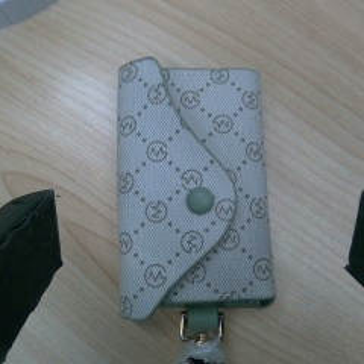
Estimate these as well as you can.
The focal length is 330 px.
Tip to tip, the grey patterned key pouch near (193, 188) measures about 10.1 centimetres.
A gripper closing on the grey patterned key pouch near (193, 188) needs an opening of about 6.0 centimetres.
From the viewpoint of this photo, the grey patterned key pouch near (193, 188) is 12.9 centimetres away.
